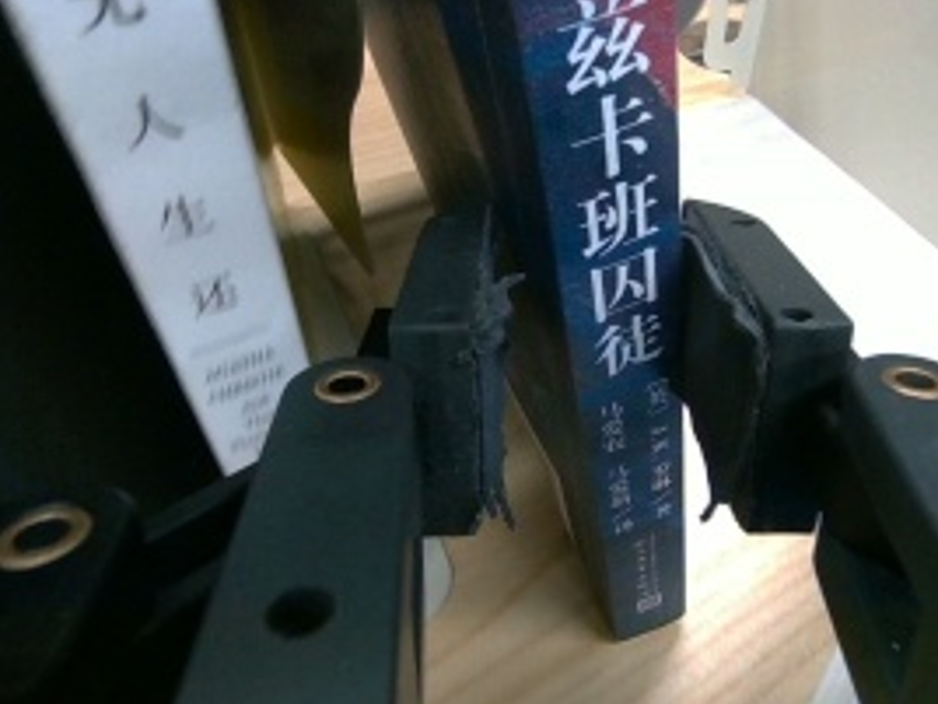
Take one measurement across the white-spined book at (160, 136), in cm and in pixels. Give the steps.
Real span ≈ 1.4 cm
Edges: (81, 173), (240, 99)
Span in the image = √((240 − 81)² + (173 − 99)²) = 175 px
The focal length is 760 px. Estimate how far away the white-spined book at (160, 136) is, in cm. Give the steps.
Depth = focal length × real span ÷ span in the image = 760 × 1.4 ÷ 175 = 6.1 cm
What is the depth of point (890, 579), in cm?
7.1
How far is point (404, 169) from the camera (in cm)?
25.7
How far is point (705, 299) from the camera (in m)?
0.088
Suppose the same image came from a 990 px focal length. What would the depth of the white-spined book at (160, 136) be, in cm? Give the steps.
Depth = focal length × real span ÷ span in the image = 990 × 1.4 ÷ 175 = 7.9 cm
